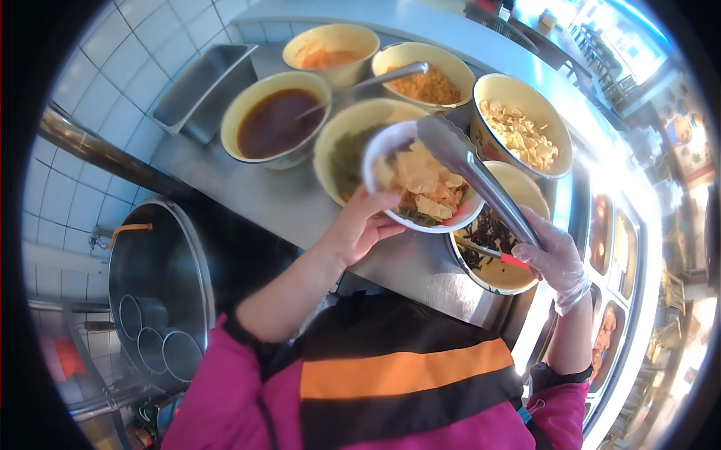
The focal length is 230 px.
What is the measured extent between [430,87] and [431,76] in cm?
4.6

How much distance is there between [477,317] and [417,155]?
377 millimetres

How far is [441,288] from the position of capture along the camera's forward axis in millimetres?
456

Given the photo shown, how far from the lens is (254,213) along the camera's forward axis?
464 millimetres

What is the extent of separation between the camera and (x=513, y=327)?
397mm

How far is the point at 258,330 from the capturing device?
0.758 feet

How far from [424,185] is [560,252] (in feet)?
0.624

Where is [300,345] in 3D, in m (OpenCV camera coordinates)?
(-0.090, 0.132, 0.248)

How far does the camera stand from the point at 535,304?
534 millimetres

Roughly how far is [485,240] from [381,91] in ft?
1.256

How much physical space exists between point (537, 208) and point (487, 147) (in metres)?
0.169

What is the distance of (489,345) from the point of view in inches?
9.21

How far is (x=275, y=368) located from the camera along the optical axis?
0.722 ft

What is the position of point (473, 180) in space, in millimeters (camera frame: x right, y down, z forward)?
(110, -63, 233)

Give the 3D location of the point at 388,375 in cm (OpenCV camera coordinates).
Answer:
(1.3, 12.1, 17.6)

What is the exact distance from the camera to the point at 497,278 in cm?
43.6

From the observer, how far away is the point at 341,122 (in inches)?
15.44
